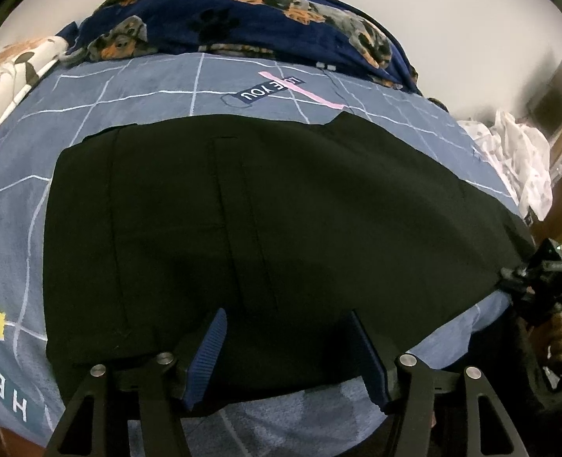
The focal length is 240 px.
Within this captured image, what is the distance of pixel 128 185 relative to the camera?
0.11 m

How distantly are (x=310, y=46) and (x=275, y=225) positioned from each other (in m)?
0.40

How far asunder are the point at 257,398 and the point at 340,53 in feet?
1.73

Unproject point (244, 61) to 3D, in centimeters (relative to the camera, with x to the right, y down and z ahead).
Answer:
(-6.0, -27.1, 32.0)

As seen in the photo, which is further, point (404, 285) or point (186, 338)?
point (404, 285)

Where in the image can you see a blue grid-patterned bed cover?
(13, 202)

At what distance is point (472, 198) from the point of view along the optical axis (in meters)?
0.28

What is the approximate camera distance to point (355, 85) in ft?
1.32

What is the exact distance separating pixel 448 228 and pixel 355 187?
119mm

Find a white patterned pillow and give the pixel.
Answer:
(18, 69)

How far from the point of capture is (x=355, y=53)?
380 millimetres

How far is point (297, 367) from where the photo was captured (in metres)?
0.11

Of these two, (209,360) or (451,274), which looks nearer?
(209,360)

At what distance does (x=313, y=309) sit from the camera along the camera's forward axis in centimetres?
12.0

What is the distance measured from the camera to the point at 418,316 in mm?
140

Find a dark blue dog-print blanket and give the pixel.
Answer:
(244, 18)

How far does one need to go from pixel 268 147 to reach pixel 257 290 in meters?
0.10

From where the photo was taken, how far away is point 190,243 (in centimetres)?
11.5

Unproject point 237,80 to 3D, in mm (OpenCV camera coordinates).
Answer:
(-57, -197, 275)

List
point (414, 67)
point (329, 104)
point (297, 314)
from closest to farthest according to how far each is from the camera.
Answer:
point (297, 314)
point (329, 104)
point (414, 67)
